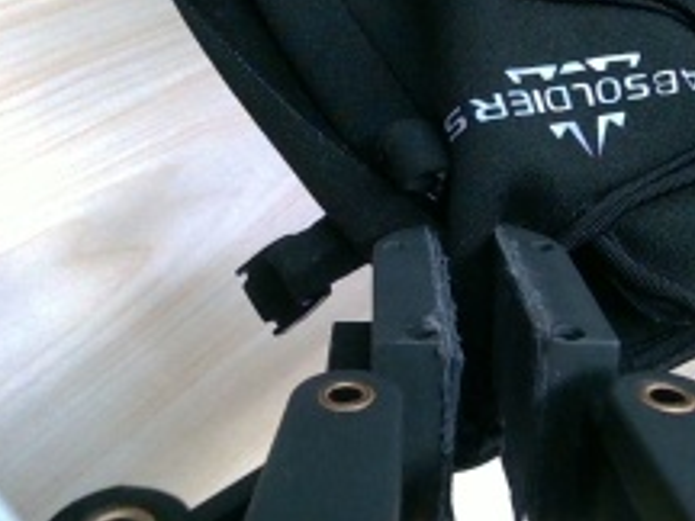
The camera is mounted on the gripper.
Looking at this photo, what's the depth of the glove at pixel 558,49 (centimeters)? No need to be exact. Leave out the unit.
11
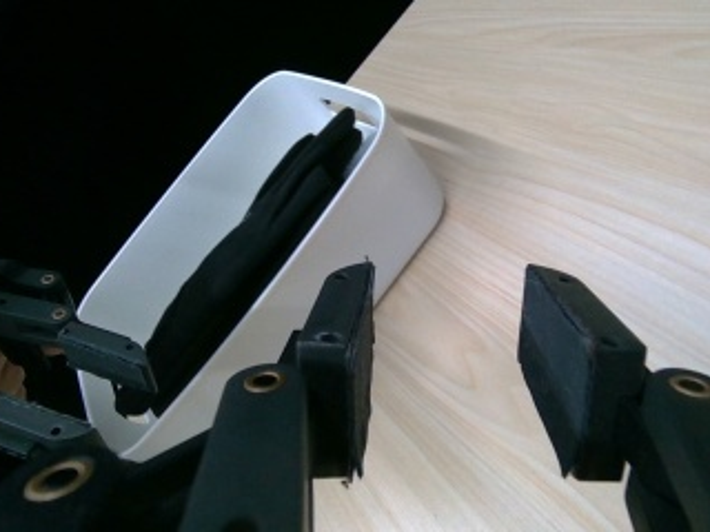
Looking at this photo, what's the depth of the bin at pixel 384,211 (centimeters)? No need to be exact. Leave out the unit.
31
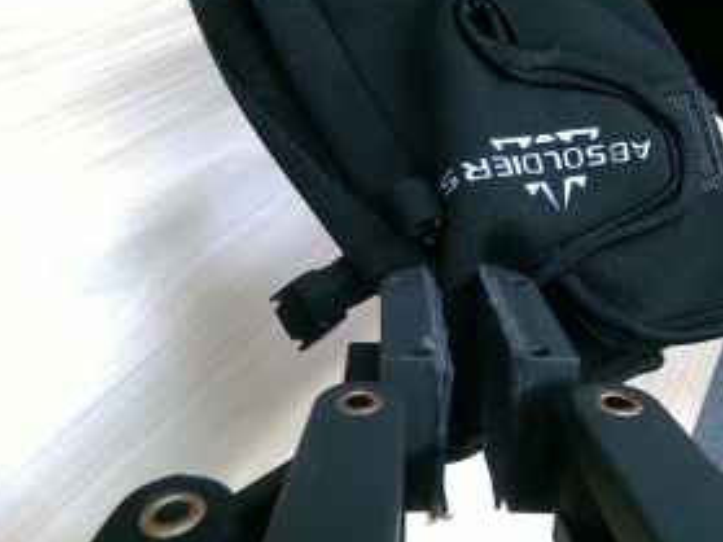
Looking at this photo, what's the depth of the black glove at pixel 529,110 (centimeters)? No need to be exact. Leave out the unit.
11
